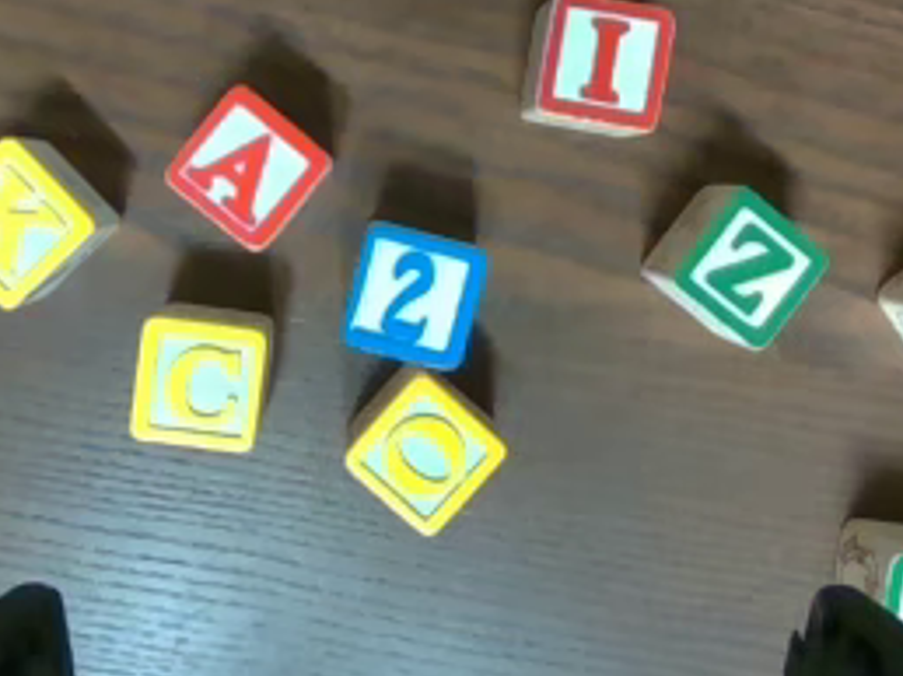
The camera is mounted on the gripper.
**Question:** the spot where the blue-framed block at (397, 341) is: what camera-relative move (left/right, up/down, forward/back) gets the yellow block at (428, 453) there?
(a) 1 centimetre left, 3 centimetres up, 0 centimetres back
(b) 1 centimetre left, 3 centimetres down, 0 centimetres back
**Answer:** (a) 1 centimetre left, 3 centimetres up, 0 centimetres back

**Question:** Would the yellow block at (428, 453) be too wide to fit between fingers spread 2 centimetres apart?
(a) Yes
(b) No
**Answer:** (a) Yes

**Question:** Is the blue-framed block at (397, 341) under 1 centimetre across?
(a) Yes
(b) No
**Answer:** (b) No

